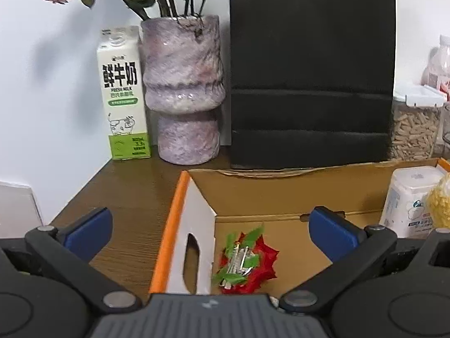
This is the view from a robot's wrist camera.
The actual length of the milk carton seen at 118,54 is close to 23 centimetres.
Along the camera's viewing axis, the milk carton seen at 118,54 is 49 centimetres out.
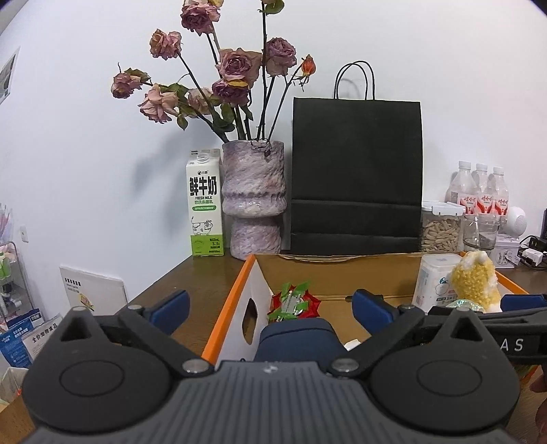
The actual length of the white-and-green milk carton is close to 24 centimetres.
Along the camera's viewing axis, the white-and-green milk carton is 52 centimetres out.
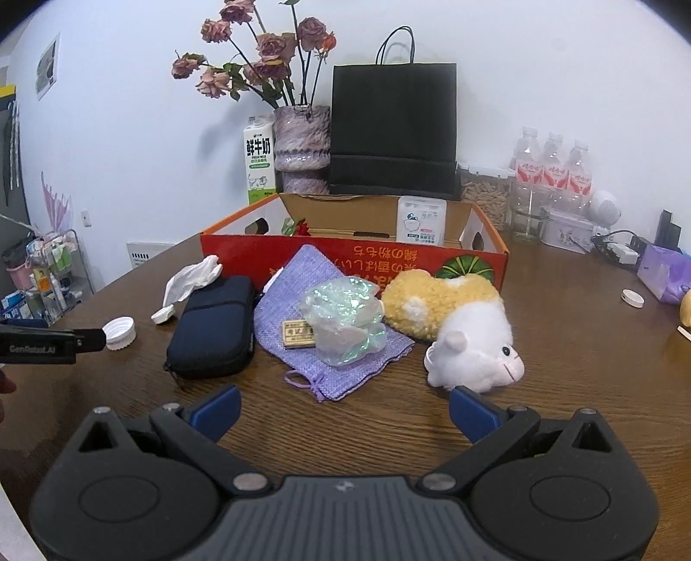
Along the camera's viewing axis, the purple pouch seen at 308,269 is 30 centimetres out.
